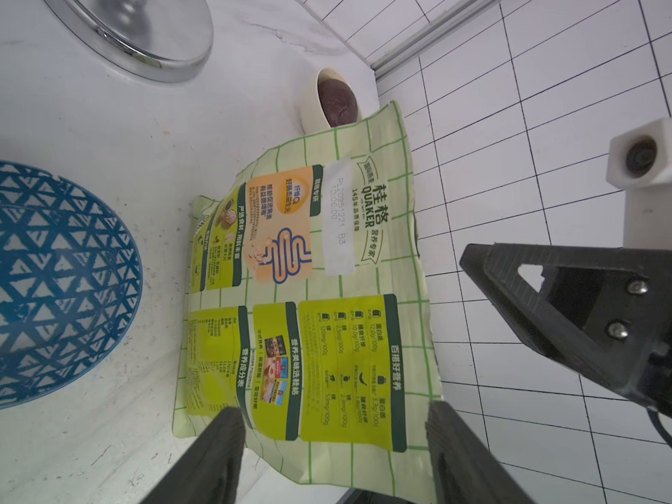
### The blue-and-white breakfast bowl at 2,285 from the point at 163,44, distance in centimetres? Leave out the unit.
22.5

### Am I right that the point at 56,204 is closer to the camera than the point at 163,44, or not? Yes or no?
Yes.

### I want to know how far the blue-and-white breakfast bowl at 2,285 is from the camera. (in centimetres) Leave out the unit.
16.5

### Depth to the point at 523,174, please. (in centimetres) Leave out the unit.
53.9

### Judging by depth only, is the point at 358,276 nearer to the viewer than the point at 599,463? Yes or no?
Yes.

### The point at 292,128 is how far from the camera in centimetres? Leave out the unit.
41.9

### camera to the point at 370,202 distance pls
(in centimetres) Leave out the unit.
16.2

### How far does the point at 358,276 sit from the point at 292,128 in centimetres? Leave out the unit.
32.7

